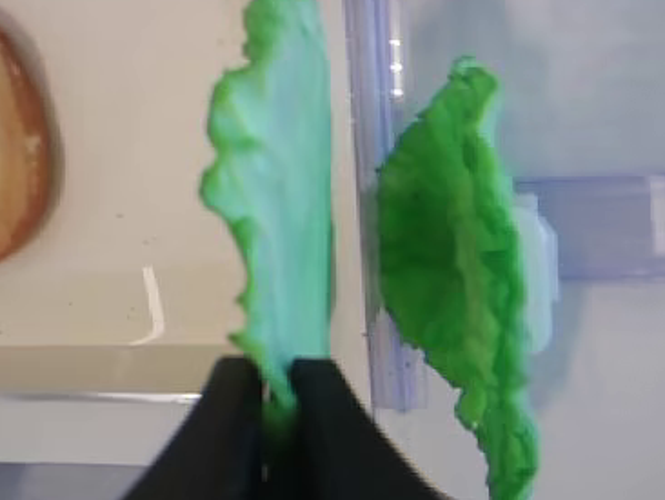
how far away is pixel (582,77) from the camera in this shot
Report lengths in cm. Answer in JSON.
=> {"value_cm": 27.3}
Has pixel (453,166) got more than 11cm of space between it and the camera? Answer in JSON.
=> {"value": true}
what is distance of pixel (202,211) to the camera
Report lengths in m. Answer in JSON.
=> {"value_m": 0.296}
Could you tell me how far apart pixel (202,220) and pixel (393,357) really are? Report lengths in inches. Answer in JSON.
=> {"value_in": 3.1}
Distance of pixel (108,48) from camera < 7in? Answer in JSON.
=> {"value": false}
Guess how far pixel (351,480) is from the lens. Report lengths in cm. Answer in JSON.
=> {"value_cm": 8.6}
